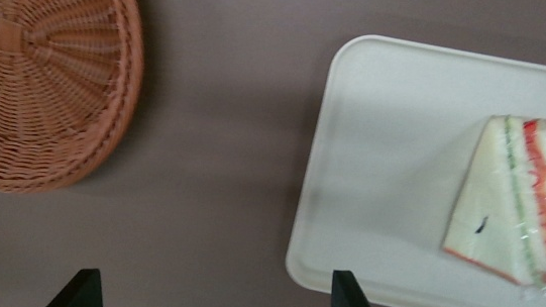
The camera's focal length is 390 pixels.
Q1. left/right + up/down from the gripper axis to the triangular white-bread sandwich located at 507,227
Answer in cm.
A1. To line the gripper up with the triangular white-bread sandwich located at 507,227 in its own frame, it should move 22.2 cm to the right and 3.6 cm down.

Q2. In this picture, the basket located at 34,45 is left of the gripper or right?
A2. Left, I think.

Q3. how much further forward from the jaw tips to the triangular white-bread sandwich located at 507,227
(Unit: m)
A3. Roughly 0.147 m.

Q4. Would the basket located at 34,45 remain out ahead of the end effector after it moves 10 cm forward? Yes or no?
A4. yes

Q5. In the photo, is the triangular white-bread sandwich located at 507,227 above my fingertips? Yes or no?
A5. Yes.

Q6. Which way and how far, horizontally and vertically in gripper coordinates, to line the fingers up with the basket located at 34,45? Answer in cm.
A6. In the gripper's own frame, pointing the fingers straight at the basket located at 34,45 calls for a shift of 19.3 cm to the left and 11.5 cm up.

